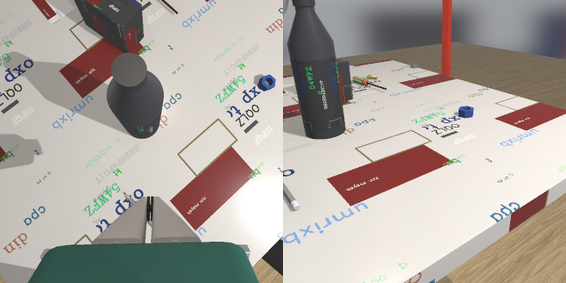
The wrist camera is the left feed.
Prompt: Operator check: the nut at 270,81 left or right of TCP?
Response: right

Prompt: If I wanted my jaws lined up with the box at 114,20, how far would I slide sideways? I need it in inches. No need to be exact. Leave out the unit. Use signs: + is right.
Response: -2

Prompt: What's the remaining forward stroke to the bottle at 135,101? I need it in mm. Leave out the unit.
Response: 56

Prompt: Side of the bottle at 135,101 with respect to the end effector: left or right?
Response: left

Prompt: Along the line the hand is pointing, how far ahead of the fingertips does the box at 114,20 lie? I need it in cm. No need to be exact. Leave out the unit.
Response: 21

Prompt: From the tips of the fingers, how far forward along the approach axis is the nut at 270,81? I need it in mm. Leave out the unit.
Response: 257

